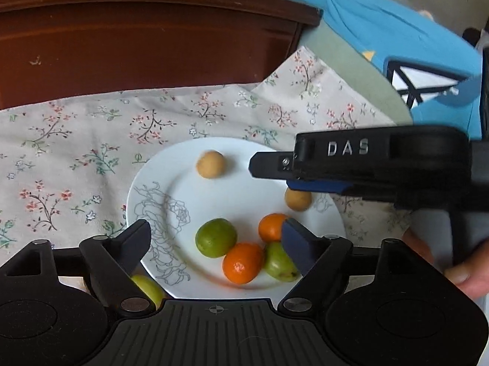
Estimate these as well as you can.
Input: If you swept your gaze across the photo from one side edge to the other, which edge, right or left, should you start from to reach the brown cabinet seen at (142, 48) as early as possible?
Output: Left.
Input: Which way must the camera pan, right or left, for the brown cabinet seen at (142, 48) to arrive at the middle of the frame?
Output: Left.
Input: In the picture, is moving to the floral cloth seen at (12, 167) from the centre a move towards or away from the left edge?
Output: Towards.
